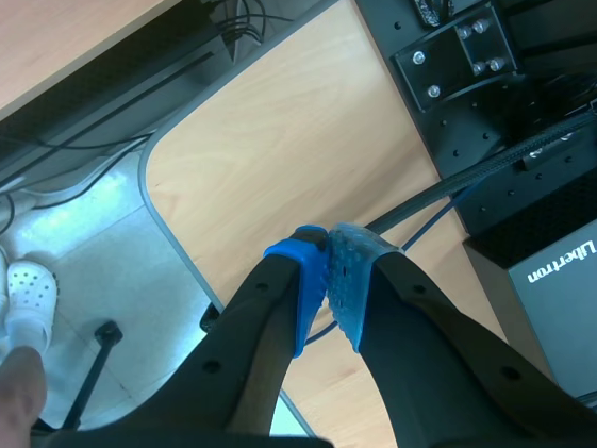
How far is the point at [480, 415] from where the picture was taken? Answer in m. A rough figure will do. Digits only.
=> 0.06
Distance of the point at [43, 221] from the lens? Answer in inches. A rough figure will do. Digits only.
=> 43
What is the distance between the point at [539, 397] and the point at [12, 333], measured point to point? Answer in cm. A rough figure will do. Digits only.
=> 126
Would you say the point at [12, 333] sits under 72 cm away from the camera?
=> Nope
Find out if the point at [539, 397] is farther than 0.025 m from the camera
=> Yep
